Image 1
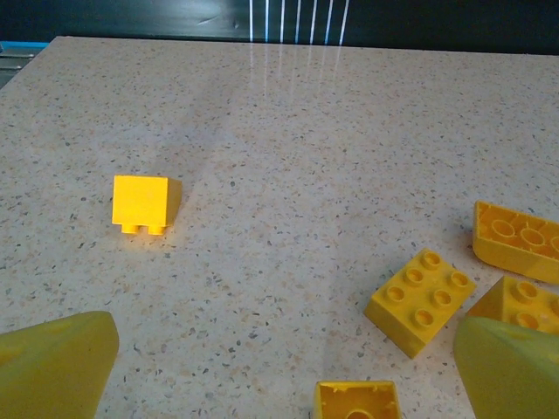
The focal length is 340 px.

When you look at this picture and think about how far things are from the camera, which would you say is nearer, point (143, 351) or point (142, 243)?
Point (143, 351)
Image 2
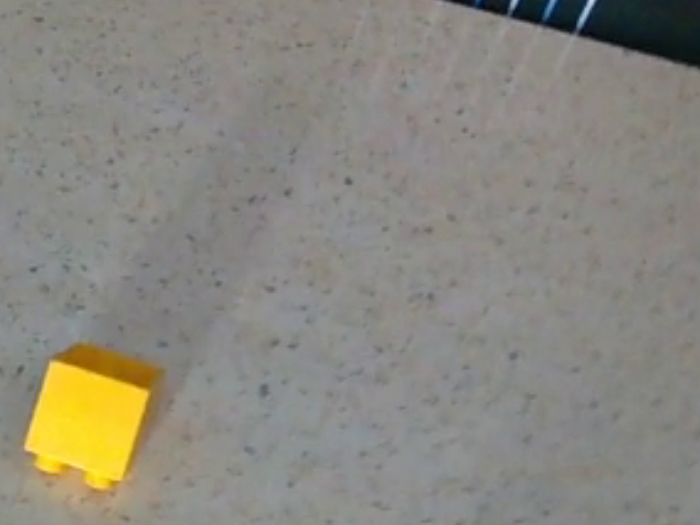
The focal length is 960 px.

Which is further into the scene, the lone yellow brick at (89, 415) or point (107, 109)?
Point (107, 109)
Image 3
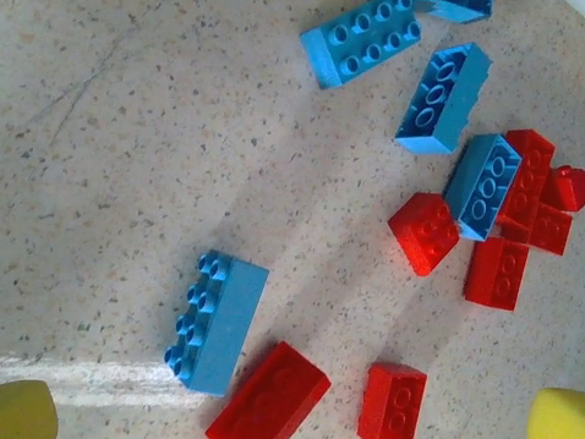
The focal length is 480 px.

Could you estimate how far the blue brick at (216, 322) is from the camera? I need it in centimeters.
21.5 cm
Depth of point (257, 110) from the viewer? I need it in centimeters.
24.8 cm
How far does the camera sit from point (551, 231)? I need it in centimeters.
35.7 cm
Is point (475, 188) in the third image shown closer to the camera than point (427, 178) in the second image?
Yes
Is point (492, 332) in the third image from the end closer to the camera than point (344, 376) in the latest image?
Yes
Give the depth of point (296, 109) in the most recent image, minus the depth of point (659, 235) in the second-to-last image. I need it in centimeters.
-15.8 cm
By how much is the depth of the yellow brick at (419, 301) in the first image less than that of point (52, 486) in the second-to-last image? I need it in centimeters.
13.0 cm
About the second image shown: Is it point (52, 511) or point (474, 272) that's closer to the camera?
Point (52, 511)
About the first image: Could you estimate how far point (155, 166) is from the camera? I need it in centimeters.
24.9 cm
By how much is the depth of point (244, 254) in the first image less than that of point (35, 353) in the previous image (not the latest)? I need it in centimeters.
11.8 cm
